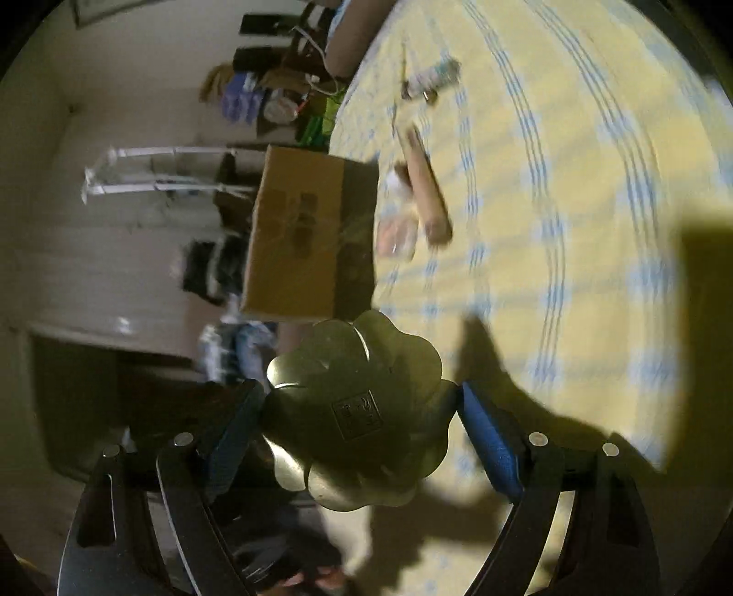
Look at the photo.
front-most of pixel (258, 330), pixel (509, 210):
pixel (509, 210)
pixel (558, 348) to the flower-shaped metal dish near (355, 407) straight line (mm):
82
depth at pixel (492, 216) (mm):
127
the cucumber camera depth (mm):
not in the image
